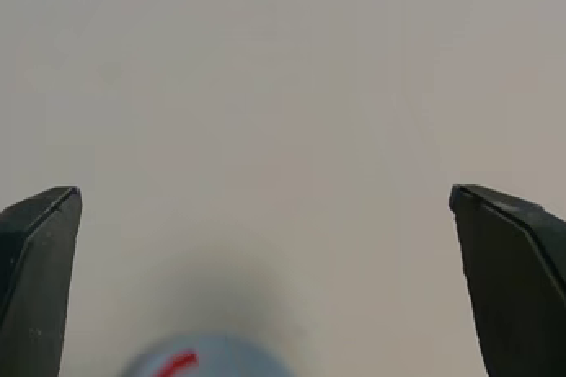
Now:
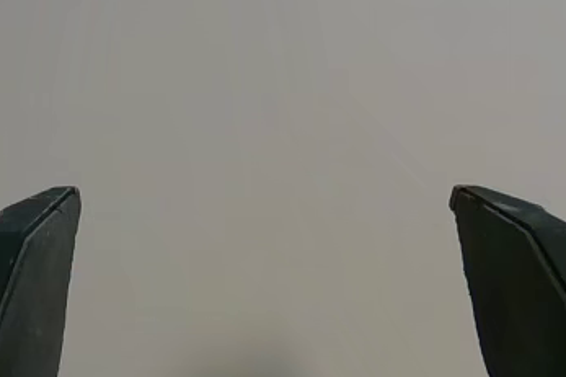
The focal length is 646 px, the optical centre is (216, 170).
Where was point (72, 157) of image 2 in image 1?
[440, 215]
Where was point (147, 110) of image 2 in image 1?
[526, 181]
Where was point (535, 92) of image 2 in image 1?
out of view
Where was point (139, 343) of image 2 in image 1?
out of view
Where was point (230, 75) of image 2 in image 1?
out of view
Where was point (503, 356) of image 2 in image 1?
on the gripper
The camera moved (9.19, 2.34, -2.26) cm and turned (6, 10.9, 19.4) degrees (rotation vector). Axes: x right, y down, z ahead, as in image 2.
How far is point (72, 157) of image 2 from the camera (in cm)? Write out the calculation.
In image 1: (440, 215)
Lens distortion: small
Without the rotation = (440, 215) rotated by (-6, -10.9, -19.4) degrees = (326, 225)
Disparity in x = 326 - 72 = 254 px
Pixels from centre = 326 - 216 = 110 px
Depth = (focal length * move right - pixels from centre * move ahead) / disparity = (646 * 9.19 - 110 * (-2.26)) / 254 = (5936.74 - (-248.6)) / 254 = 6185.34 / 254 = 24.4 cm
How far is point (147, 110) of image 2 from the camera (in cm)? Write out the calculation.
In image 1: (526, 181)
Lens distortion: small
Without the rotation = (526, 181) rotated by (-6, -10.9, -19.4) degrees = (386, 168)
Disparity in x = 386 - 147 = 239 px
Pixels from centre = 386 - 216 = 170 px
Depth = (focal length * move right - pixels from centre * move ahead) / disparity = (646 * 9.19 - 170 * (-2.26)) / 239 = (5936.74 - (-384.2)) / 239 = 6320.94 / 239 = 26.4 cm
